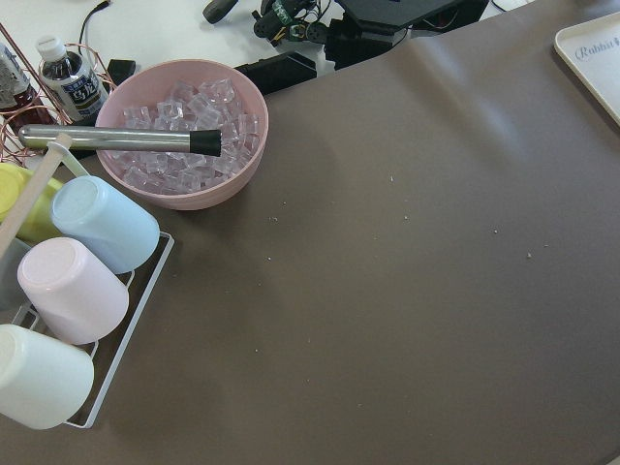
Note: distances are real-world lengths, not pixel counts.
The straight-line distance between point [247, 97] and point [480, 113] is 341 millimetres.
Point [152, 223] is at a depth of 476 millimetres.
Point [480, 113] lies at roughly 663 millimetres from the camera.
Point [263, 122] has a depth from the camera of 548 millimetres.
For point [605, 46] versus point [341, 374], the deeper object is point [605, 46].
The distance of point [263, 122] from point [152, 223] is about 181 millimetres.
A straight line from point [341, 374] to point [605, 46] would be 665 millimetres long.
